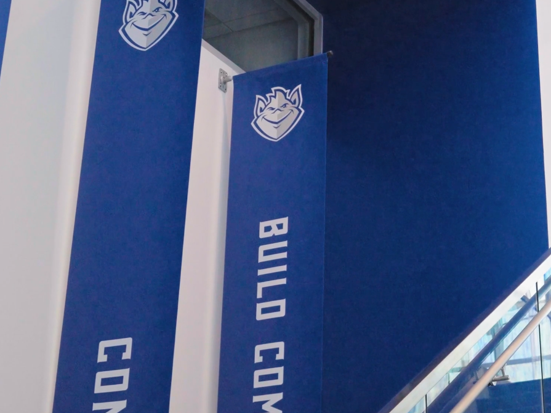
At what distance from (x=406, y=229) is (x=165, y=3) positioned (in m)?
2.23

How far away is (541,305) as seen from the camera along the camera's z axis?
4.06 m

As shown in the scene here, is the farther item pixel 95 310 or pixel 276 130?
pixel 276 130

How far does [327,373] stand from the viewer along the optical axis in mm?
5936

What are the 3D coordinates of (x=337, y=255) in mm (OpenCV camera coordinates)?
(372, 294, 6119)

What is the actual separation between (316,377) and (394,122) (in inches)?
78.7

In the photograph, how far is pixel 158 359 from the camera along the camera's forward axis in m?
3.70

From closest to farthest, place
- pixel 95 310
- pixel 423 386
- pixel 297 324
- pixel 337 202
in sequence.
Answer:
pixel 423 386 → pixel 95 310 → pixel 297 324 → pixel 337 202

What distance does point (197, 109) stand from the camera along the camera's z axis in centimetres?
543

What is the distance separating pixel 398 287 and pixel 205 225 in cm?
120

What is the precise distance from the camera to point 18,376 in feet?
13.6

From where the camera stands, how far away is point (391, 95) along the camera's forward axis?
244 inches

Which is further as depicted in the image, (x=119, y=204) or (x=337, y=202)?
(x=337, y=202)

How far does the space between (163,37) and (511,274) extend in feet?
7.73

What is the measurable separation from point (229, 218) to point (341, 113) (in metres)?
1.49

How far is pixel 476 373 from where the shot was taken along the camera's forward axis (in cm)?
339

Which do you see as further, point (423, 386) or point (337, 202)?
point (337, 202)

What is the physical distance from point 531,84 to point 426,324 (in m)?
1.48

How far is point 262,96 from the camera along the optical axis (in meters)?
5.28

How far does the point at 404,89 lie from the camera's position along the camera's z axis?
6.14 m

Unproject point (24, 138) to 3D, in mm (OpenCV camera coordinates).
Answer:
(-988, -273, 4341)

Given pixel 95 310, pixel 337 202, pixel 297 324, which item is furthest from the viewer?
pixel 337 202

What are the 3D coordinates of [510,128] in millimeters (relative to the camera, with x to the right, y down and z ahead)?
(1321, -446, 5673)
